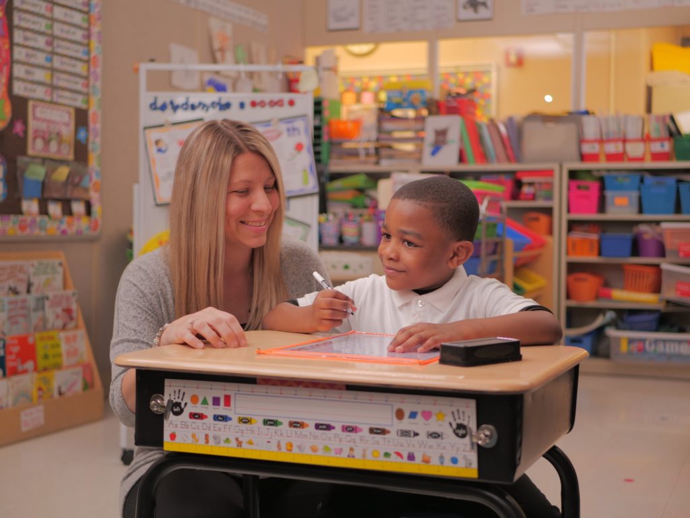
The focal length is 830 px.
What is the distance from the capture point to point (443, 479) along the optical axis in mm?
1075

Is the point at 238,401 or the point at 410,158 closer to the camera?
the point at 238,401

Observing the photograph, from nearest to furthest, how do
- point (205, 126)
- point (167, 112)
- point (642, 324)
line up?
point (205, 126) → point (167, 112) → point (642, 324)

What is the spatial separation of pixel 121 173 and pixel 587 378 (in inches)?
120

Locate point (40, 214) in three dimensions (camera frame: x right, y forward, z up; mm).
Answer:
(-1420, 3848, 209)

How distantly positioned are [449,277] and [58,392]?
2.75 m

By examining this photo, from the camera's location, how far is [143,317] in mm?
1605

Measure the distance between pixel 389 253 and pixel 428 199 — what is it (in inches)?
4.7

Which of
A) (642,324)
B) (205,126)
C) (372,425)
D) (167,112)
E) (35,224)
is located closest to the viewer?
(372,425)

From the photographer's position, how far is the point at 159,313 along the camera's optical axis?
1656 millimetres

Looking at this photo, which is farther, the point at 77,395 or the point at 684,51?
the point at 684,51

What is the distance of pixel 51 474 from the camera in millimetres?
3086

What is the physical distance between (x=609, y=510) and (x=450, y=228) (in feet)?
5.41

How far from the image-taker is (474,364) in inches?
42.4

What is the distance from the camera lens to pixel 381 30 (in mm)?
6398

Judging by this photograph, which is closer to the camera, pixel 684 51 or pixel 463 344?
pixel 463 344

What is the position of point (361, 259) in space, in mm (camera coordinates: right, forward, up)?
(93, 4641, -2)

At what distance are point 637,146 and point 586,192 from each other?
0.44 metres

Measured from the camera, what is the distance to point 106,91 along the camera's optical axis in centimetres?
430

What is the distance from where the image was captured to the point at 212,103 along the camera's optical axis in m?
3.25

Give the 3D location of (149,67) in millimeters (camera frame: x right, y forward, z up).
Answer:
(-765, 3240, 752)

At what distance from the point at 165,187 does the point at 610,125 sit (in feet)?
11.3

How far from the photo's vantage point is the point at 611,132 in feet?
18.1
